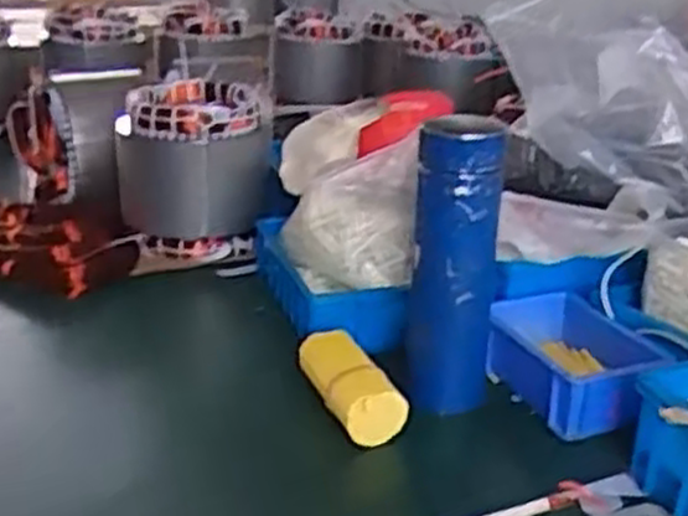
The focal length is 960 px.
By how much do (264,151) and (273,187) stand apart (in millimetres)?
45

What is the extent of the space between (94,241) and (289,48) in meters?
0.850

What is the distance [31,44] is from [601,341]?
117.5 centimetres

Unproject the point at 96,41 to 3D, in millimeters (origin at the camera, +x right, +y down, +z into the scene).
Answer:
(-382, -333, 1484)

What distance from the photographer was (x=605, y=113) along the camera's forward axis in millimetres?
1013

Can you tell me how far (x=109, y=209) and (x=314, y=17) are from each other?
74.4 centimetres

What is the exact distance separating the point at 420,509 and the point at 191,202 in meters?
0.512

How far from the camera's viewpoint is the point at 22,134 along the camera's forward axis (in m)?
1.074

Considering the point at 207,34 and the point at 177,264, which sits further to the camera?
the point at 207,34

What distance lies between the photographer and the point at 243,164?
39.73 inches

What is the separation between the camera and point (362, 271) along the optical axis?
85.5 cm

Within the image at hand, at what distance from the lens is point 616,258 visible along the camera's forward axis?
0.806 metres

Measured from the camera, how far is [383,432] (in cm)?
67.9

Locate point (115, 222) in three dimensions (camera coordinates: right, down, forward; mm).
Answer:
(-252, -39, 1065)

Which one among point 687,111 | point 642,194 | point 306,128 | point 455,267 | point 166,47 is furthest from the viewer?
point 166,47

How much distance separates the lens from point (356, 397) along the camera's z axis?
68.0cm

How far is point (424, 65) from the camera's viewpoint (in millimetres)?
1649

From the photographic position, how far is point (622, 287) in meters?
0.817

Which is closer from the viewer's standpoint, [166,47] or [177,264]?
[177,264]

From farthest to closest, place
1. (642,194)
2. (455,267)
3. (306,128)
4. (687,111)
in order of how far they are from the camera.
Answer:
(306,128) → (687,111) → (642,194) → (455,267)

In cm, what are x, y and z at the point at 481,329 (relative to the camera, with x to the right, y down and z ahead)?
(10.5, 5.5, 73.0)

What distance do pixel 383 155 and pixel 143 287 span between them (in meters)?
0.278

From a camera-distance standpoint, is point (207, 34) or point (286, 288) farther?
point (207, 34)
